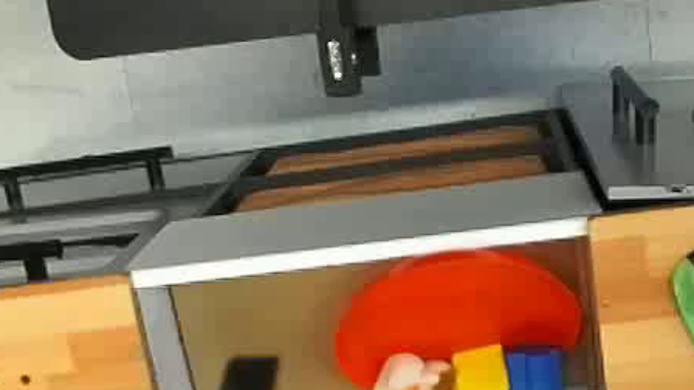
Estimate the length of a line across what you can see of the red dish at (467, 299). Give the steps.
Physical size: about 18.2 cm
Edges: (336, 335), (568, 288)
Apparent size = sqrt((568 - 336)^2 + (335 - 288)^2) = 237 px
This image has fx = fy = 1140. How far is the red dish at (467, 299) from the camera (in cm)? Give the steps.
Distance = focal length * physical size / apparent size = 1140 * 18.2 / 237 = 87.5 cm
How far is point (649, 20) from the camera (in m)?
1.345
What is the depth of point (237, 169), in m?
1.346
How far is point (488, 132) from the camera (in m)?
1.325
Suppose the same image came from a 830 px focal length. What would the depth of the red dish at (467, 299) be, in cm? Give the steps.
Distance = focal length * physical size / apparent size = 830 * 18.2 / 237 = 63.7 cm
